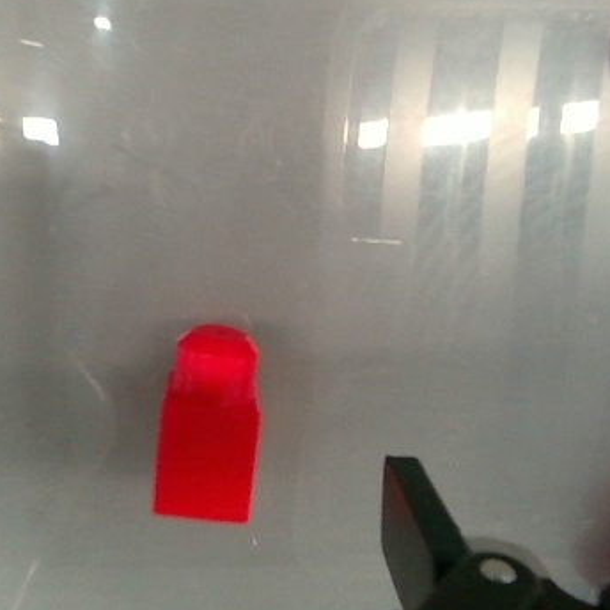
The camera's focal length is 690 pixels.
Quick check: the red block located at <210, 415> wider than 10 mm?
yes
What's the camera depth reading for the red block located at <210, 415> in millimeters? Just the number.
210
Can you estimate how long the red block located at <210, 415> is in millimeters? Just the number.
61
